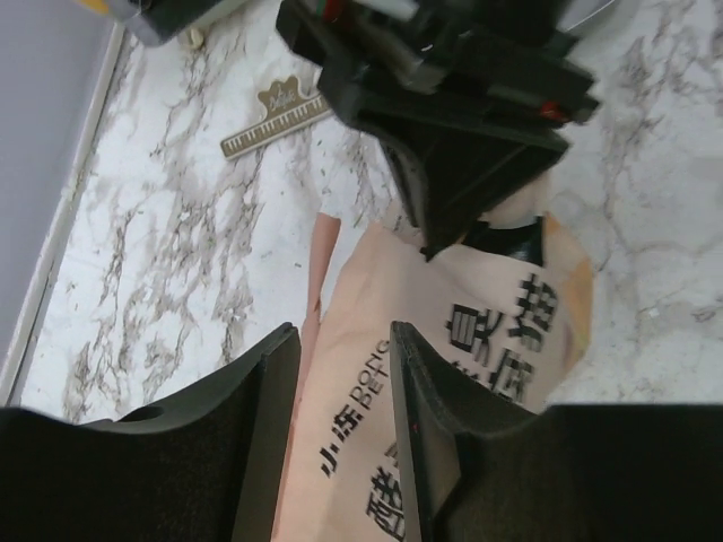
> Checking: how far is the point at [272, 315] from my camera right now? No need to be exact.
Around 15 inches.
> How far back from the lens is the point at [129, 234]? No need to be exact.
About 18 inches.
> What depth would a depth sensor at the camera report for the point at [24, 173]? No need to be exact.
It's about 18 inches away.
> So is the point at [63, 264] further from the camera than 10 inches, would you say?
yes
